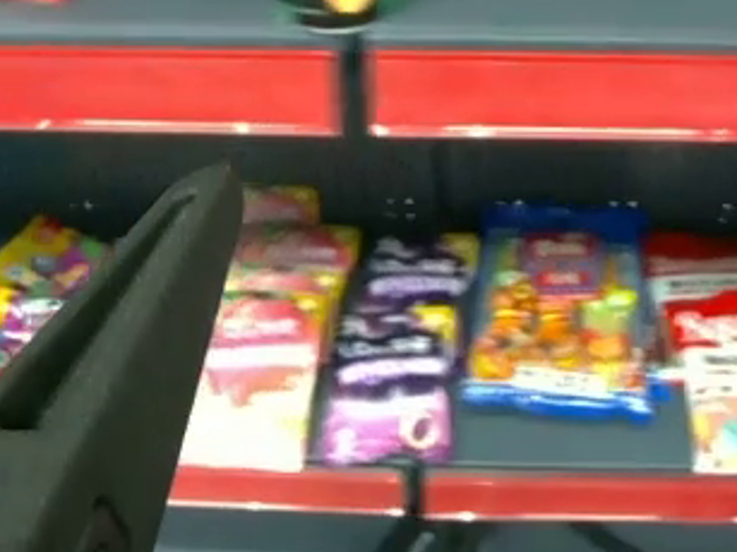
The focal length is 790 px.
- What is the true 3D distance from the surface at column 46, row 186 to the surface at column 493, row 366?
- approximately 53.9cm
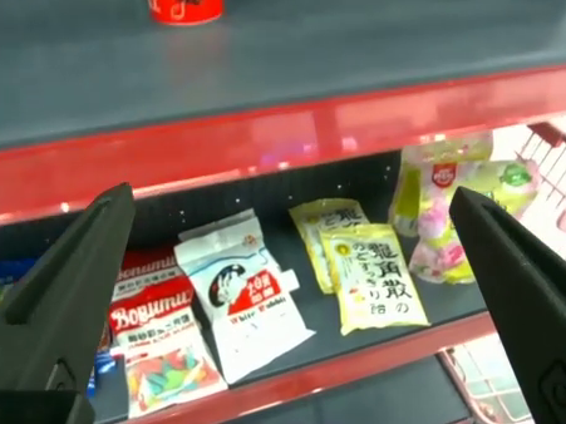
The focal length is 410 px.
- What is the true 3D distance from the surface at column 333, row 108 to the surface at column 175, row 37?
- approximately 16.2cm
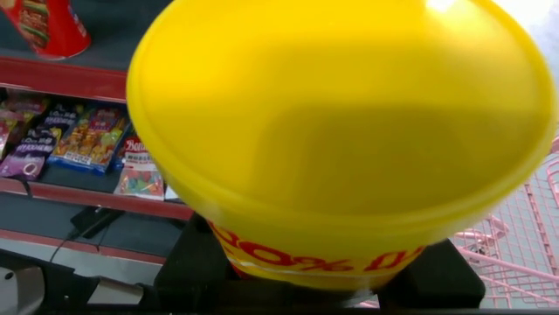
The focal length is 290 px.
- What is the true 3D distance from the surface at column 31, row 46 to the surface at column 58, row 59?
- approximately 2.9cm
